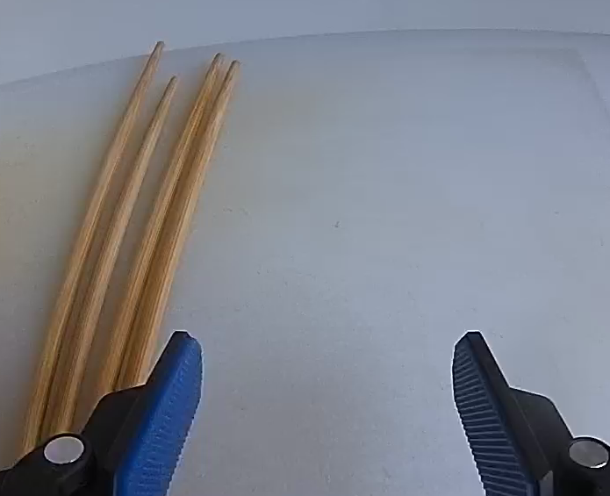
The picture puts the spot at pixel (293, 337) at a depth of 6.4in.
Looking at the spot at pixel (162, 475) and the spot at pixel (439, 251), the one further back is the spot at pixel (439, 251).
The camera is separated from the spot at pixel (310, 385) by 6.1in.
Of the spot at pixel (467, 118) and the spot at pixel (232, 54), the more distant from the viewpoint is the spot at pixel (232, 54).
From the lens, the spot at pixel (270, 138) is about 8.3in away.
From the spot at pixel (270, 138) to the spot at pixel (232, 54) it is 2.5in.
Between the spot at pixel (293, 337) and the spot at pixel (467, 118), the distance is 4.4in.
